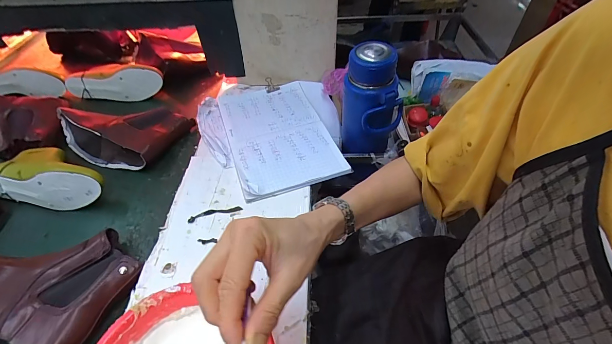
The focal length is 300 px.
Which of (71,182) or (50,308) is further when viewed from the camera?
(71,182)

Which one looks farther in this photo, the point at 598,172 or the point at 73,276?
the point at 73,276

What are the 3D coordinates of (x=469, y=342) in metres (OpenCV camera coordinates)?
(0.155, 0.161, 0.283)

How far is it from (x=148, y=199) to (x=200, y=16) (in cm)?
41.8

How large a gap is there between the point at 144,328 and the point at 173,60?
680 millimetres

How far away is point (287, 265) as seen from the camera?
24.6 cm

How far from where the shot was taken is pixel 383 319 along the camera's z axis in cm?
43.0

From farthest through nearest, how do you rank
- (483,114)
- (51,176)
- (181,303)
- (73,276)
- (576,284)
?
1. (51,176)
2. (73,276)
3. (181,303)
4. (483,114)
5. (576,284)

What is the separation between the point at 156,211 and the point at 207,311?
39.4cm

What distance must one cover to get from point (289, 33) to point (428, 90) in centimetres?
35.4

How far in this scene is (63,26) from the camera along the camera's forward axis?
70.7 cm

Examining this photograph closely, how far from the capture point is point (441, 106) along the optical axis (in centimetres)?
70.3

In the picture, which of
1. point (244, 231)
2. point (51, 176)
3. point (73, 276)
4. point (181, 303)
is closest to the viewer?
point (244, 231)

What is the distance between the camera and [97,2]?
2.094 feet

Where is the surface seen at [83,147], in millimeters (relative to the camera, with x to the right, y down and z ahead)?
(-515, -57, 691)

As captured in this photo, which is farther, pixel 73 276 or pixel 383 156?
pixel 383 156

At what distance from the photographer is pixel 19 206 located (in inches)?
22.97

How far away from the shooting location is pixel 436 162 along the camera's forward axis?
1.150 feet

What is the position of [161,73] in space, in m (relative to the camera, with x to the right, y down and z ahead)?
(-0.378, -0.257, 0.781)

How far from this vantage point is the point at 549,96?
0.207 meters

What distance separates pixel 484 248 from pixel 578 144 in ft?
0.341

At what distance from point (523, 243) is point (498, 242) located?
2.6 cm

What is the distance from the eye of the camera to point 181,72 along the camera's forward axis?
81.9 cm
